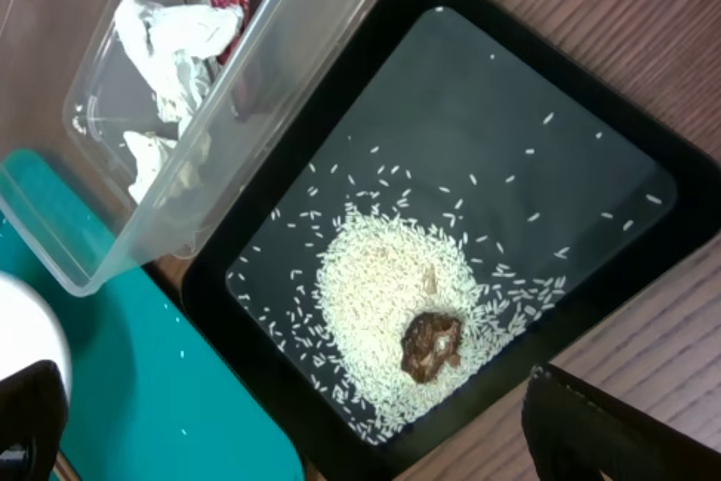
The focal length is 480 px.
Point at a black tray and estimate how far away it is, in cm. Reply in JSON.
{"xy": [689, 179], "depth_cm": 22.8}
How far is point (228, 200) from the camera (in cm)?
35.0
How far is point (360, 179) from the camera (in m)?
0.31
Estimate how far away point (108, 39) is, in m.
0.39
